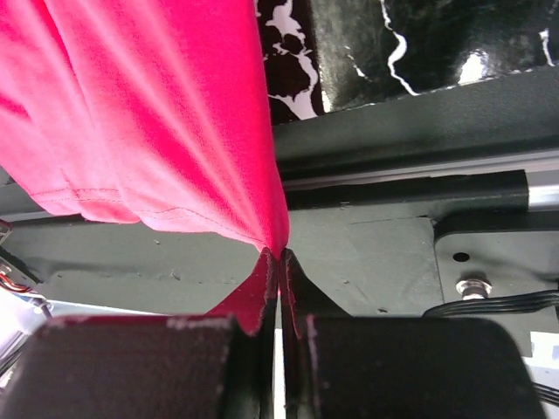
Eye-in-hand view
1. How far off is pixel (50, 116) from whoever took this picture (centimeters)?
roughly 16.4 centimeters
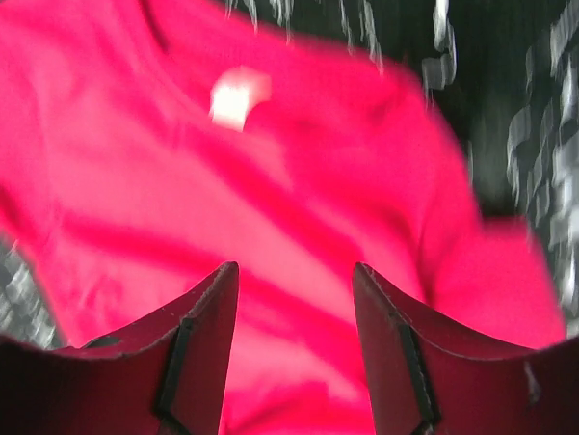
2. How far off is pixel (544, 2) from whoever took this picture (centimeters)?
roughly 18.1 centimeters
